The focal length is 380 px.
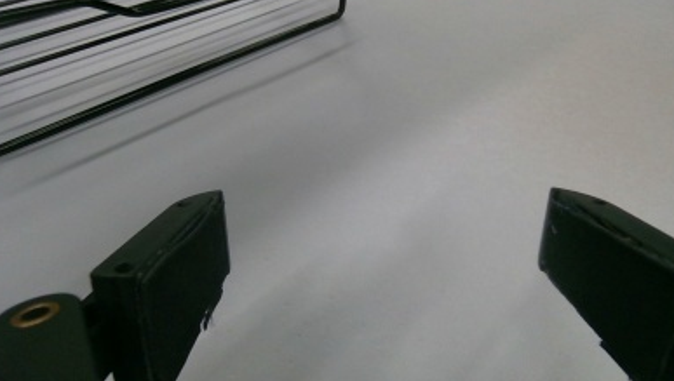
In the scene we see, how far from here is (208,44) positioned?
21.9cm

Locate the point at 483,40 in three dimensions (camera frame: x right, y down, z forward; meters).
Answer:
(0.091, -0.093, 0.231)

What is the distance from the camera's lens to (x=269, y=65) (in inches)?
8.24

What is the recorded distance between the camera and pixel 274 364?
0.387ft

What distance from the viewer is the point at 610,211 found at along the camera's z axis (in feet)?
0.251

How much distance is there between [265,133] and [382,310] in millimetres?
97

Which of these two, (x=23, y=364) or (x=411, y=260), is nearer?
(x=23, y=364)

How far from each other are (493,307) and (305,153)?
0.098 metres

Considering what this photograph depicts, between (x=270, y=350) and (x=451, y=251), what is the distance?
0.242 feet

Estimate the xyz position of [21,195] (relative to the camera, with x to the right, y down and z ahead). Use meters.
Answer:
(-0.126, 0.002, 0.153)

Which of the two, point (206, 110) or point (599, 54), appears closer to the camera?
point (206, 110)

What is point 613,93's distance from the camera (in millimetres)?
205

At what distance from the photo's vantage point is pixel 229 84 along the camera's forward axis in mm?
199

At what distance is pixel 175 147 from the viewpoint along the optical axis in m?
0.171

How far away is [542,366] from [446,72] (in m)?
0.154

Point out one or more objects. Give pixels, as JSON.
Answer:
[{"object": "wire rack", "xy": [140, 49]}]

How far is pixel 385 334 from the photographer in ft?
0.407

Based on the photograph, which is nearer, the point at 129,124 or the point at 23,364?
the point at 23,364
